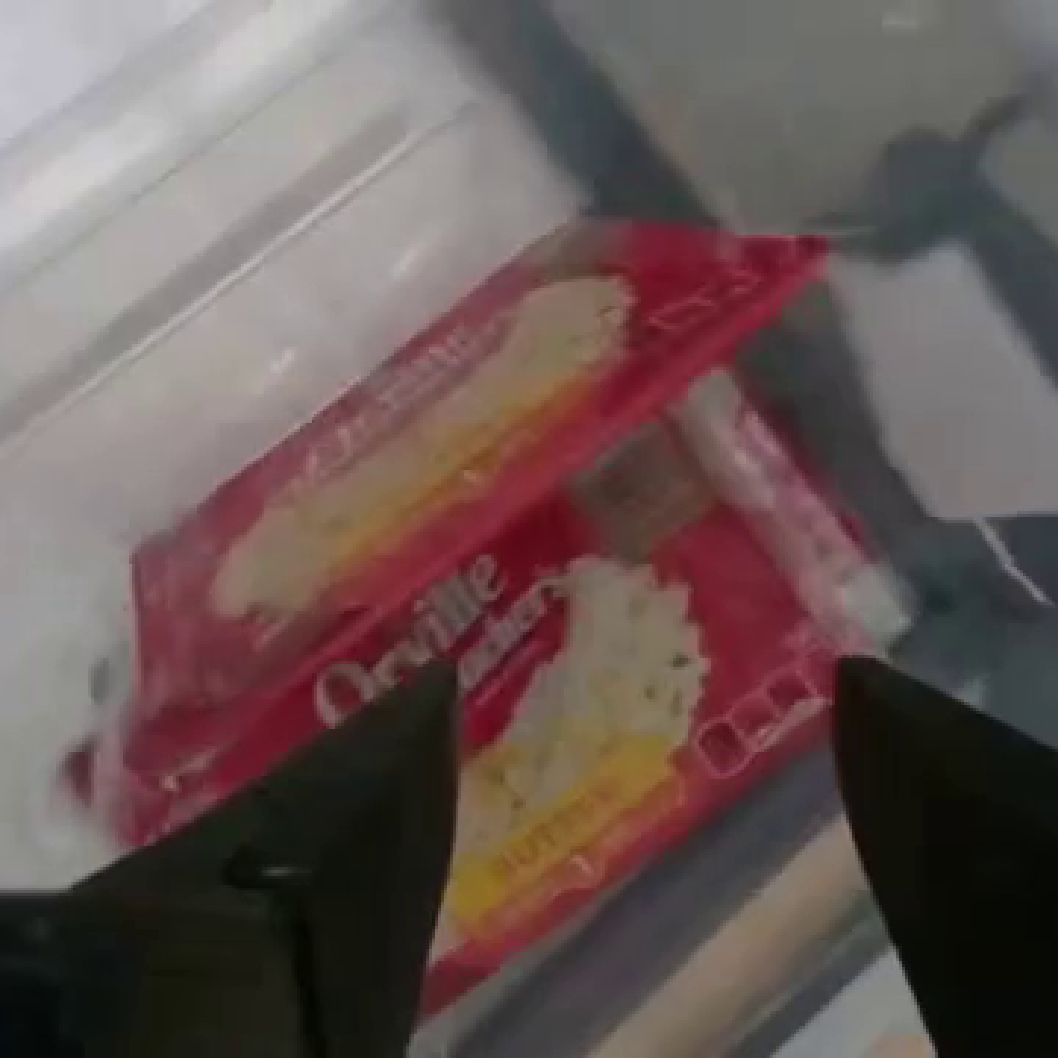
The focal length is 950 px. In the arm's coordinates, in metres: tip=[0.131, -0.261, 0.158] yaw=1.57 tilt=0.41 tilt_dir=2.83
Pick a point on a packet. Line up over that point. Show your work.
Packet: at (492, 630)
Where the gripper would land: (533, 629)
Offset right in the picture ≈ -0.009 m
Offset up in the picture ≈ 0.000 m
Picture right, in the arm's axes = (cos(yaw), sin(yaw)) = (cos(1.57), sin(1.57)) = (0.001, 1.000)
Picture up, in the arm's axes = (-sin(yaw), cos(yaw)) = (-1.000, 0.001)
Move = offset right · picture right + offset up · picture up = -0.009 · (0.001, 1.000) + 0.000 · (-1.000, 0.001) = (0.000, -0.009) m
New position = tip + move = (0.131, -0.261) + (0.000, -0.009) = (0.131, -0.270) m
Distance to move = √(0.000² + (-0.009)²) = 0.009 m
Already lined up (within 0.02 m)? 0.009 < 0.02, so yes
